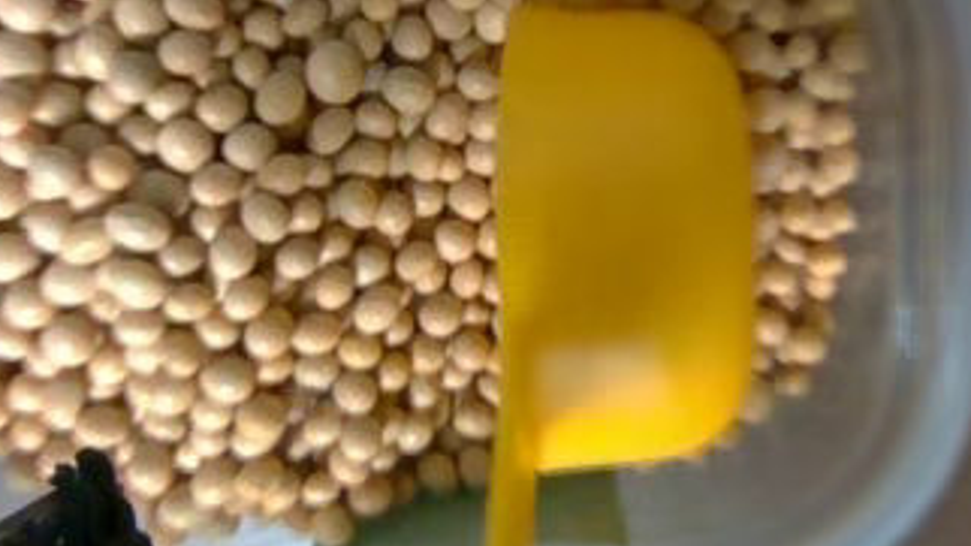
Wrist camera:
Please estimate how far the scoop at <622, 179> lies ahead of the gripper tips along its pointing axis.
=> 4.0 cm forward.
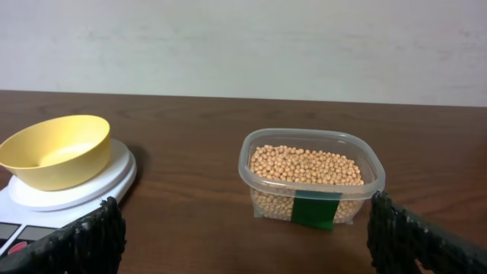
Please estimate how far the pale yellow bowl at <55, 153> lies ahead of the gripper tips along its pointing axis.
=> 22.2 cm forward.
